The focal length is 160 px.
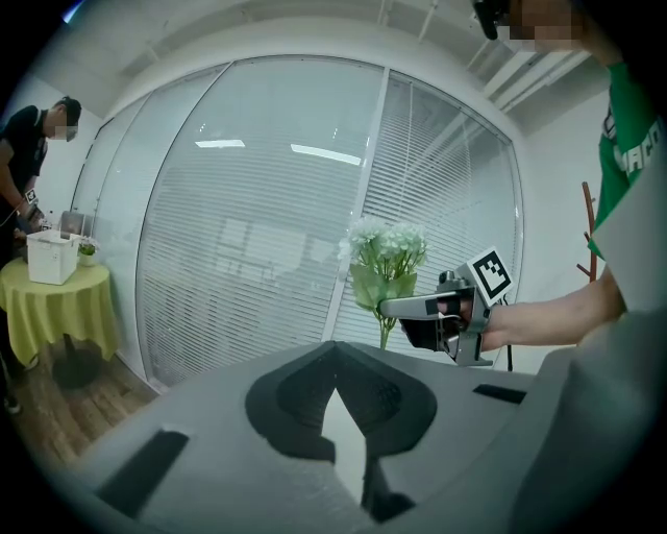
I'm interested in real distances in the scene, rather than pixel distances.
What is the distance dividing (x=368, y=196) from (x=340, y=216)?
14.6 centimetres

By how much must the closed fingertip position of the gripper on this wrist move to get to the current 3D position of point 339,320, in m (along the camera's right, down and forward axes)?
(0.013, 0.160, 0.477)

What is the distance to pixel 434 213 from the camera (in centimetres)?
60.6

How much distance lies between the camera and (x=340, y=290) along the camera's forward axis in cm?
56.5

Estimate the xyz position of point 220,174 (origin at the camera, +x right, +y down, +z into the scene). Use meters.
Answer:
(-0.492, -0.395, 0.540)

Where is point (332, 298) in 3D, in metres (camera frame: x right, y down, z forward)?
(-0.003, 0.122, 0.564)

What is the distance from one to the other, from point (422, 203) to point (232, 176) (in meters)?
0.817

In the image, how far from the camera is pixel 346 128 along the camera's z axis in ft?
1.856

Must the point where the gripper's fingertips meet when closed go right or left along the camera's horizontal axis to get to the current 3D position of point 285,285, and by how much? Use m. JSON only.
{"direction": "left", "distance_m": 0.189}

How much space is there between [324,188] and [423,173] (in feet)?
1.516

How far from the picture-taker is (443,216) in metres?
0.609

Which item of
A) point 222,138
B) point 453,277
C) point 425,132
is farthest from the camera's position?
point 425,132

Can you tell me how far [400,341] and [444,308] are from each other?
1.708 feet

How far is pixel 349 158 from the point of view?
56.9cm

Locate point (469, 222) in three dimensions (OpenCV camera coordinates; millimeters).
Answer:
(666, -211, 618)

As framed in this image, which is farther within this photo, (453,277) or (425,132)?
(425,132)

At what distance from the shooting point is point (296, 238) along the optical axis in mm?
565

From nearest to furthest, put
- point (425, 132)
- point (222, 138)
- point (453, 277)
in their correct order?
1. point (453, 277)
2. point (222, 138)
3. point (425, 132)

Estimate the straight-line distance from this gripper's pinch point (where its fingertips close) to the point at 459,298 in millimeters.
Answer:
171

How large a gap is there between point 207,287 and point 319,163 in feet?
2.244

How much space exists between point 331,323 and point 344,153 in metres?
0.681

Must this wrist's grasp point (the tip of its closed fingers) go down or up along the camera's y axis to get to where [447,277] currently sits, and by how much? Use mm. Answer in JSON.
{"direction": "up", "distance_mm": 34}

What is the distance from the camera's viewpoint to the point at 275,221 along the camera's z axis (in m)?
0.560

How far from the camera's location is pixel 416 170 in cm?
59.8

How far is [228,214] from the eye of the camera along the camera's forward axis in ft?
1.798

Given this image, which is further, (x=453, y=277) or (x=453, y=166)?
(x=453, y=166)

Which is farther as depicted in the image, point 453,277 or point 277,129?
point 277,129
